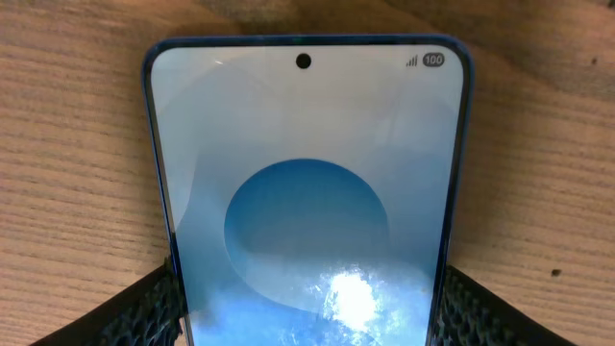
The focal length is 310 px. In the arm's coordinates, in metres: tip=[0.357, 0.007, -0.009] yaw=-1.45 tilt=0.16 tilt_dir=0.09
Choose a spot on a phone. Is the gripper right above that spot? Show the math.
Phone: pixel (308, 124)
Where the gripper would land: (306, 283)
Error right in the picture: about 0.000 m
Error up in the picture: about 0.049 m
Picture right, in the arm's axes = (cos(yaw), sin(yaw)) = (cos(-1.45), sin(-1.45)) = (0.121, -0.993)
Picture up, in the arm's axes = (-sin(yaw), cos(yaw)) = (0.993, 0.121)
Move = error right * picture right + error up * picture up = 0.000 * (0.121, -0.993) + 0.049 * (0.993, 0.121) = (0.049, 0.006) m
Target = tip + move = (0.357, 0.007) + (0.049, 0.006) = (0.406, 0.013) m
Distance to move = sqrt(0.049^2 + 0.006^2) = 0.049 m
Lined up (within 0.02 m)? 0.049 >= 0.02, so no
